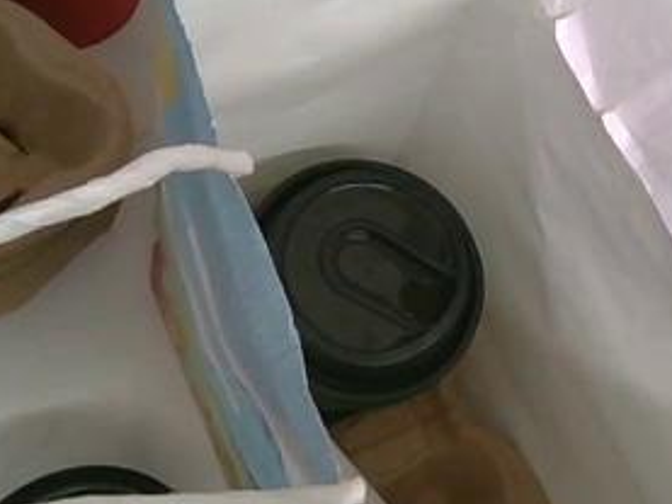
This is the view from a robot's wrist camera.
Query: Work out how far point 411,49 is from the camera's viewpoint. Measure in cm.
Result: 33.0
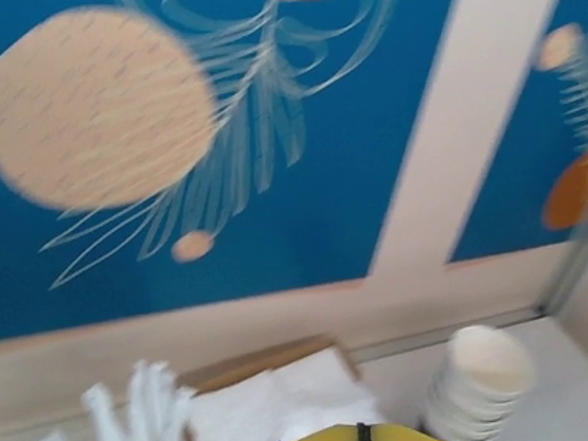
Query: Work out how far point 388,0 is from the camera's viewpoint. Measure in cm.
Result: 49.4
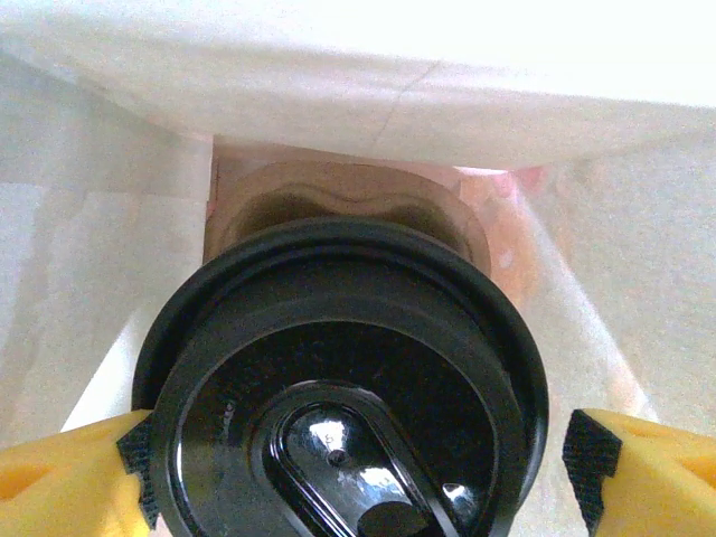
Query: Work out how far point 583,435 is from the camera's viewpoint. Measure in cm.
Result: 8.6
